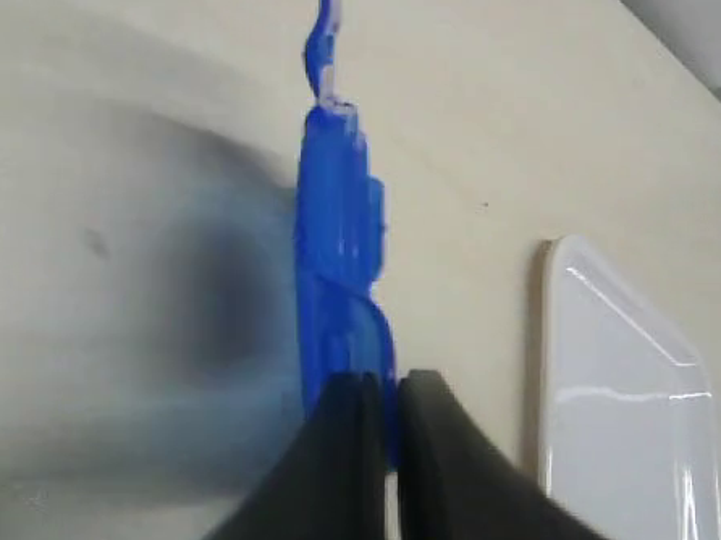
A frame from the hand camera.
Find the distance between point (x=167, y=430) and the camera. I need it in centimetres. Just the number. 17.2
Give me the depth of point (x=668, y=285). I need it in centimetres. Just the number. 45.5
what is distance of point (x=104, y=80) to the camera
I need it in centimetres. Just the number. 17.6
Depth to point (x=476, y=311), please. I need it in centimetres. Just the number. 28.1
